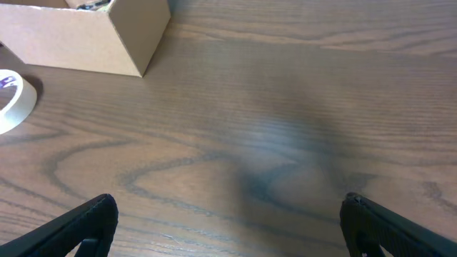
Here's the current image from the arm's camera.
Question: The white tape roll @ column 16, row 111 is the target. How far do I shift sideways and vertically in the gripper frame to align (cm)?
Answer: You'd move 26.2 cm to the left and 2.9 cm down.

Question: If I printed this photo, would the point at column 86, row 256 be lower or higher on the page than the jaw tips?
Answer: In the photo, the point at column 86, row 256 appears lower than the jaw tips.

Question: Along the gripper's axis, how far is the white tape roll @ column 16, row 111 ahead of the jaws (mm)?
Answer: It's 195 mm.

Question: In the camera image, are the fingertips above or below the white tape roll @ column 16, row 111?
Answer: In the camera image, the fingertips are below the white tape roll @ column 16, row 111.

